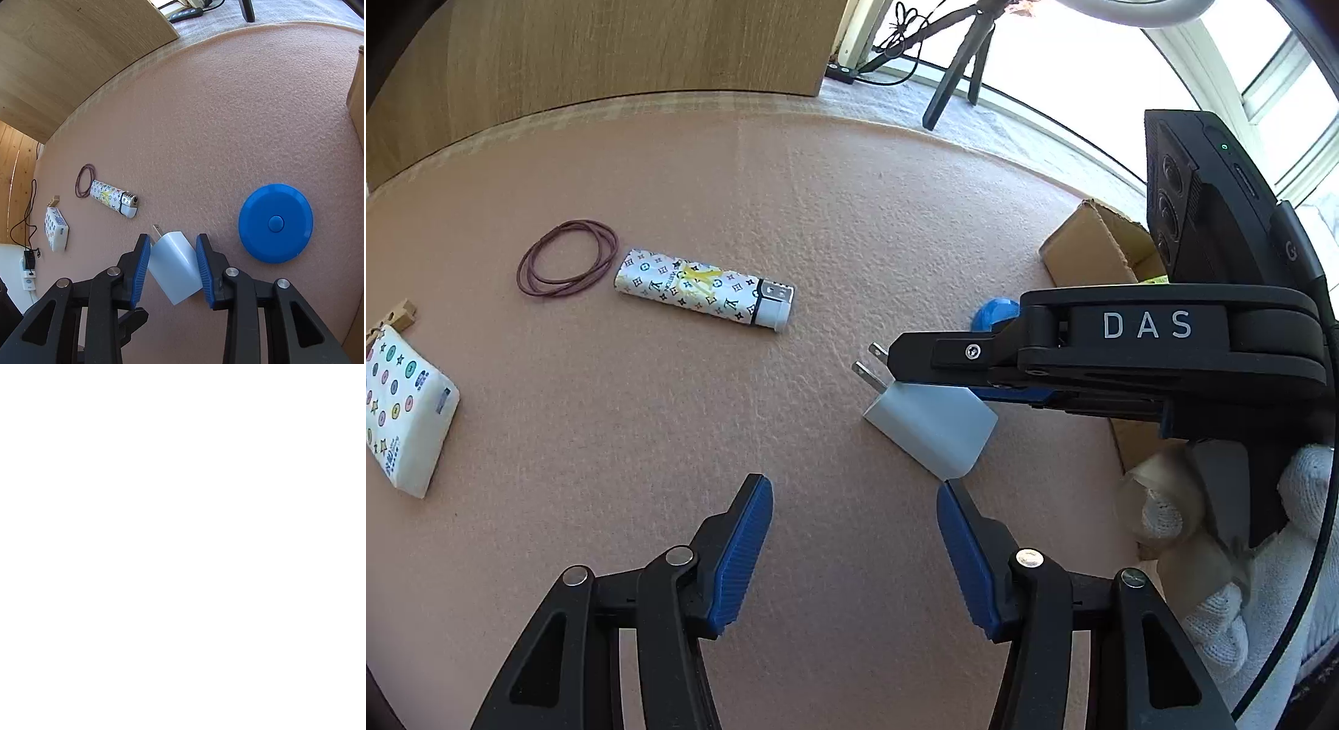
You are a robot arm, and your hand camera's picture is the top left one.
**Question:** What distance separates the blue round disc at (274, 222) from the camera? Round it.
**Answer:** ~4 inches.

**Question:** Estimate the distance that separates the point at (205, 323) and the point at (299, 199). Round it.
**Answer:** ~5 inches.

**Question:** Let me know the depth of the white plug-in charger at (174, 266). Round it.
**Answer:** ~4 inches.

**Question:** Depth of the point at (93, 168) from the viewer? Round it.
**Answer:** ~9 inches.

